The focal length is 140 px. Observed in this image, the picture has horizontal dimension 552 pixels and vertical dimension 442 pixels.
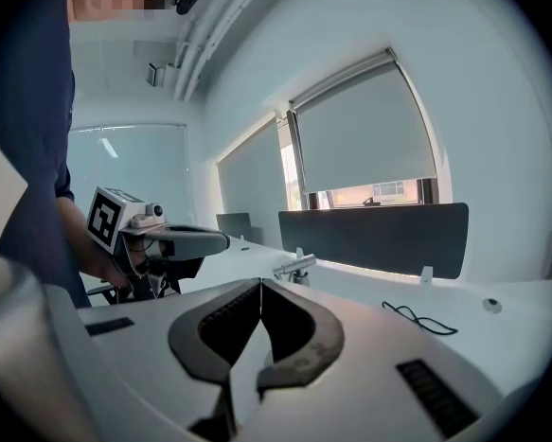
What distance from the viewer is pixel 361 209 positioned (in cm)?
49.3

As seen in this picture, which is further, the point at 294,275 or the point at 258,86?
the point at 258,86

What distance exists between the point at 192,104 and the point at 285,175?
1.987 metres

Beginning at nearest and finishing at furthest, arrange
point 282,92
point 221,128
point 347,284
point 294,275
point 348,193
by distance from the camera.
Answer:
point 294,275
point 347,284
point 282,92
point 348,193
point 221,128

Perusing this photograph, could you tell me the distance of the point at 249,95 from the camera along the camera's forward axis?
89.7 cm

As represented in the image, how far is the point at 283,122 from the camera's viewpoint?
3.255 feet

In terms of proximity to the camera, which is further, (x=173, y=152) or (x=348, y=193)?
(x=173, y=152)

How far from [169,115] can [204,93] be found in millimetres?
701

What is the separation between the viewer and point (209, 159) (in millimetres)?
1732

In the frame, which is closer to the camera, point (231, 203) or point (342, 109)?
point (342, 109)

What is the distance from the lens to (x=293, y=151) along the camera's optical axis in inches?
37.21

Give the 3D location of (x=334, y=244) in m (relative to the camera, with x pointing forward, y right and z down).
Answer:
(0.609, 0.258, 0.106)

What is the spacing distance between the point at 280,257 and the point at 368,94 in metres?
1.028

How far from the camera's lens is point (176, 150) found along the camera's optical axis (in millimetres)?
1545

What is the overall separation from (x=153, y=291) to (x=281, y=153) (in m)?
1.062

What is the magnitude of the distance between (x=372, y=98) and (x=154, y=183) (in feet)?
7.445

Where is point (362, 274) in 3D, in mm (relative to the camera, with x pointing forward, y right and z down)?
(527, 351, 218)

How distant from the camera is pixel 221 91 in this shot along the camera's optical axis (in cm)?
122.0

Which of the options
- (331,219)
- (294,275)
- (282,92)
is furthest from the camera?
(282,92)

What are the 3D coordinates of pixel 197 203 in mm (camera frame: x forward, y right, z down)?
(1785, -1078, -226)

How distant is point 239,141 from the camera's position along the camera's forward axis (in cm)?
132.6

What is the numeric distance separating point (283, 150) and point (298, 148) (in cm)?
13.9

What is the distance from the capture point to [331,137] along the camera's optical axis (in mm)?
734
